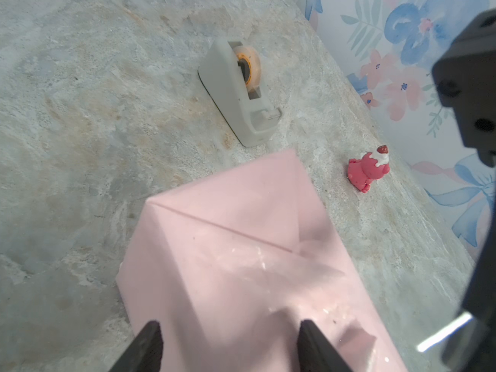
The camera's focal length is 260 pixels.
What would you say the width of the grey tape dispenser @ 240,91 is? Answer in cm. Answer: It's about 5.9 centimeters across.
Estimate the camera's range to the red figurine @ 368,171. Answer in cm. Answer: Around 36.0 centimeters.
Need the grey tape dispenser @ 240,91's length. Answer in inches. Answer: About 4.7 inches.
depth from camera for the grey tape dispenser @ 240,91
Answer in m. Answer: 0.288 meters, roughly.
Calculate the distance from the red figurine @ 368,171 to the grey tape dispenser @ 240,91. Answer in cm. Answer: Just about 21.2 centimeters.
